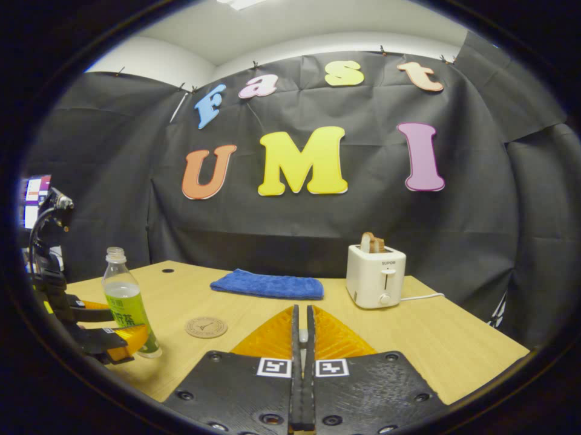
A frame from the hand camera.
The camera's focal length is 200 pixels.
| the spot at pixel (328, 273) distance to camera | 69.0 centimeters |
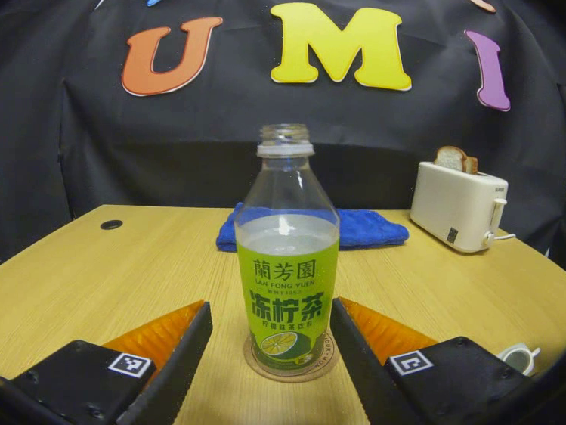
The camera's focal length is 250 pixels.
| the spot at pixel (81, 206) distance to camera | 55.9 centimeters |
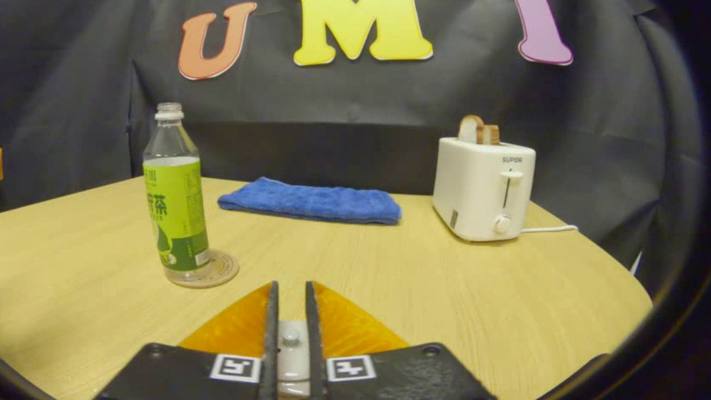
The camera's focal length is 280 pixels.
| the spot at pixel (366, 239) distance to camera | 42.5 centimeters |
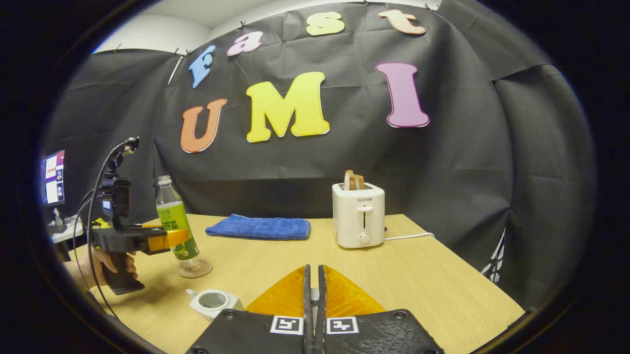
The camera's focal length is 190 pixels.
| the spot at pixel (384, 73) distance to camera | 55.6 centimeters |
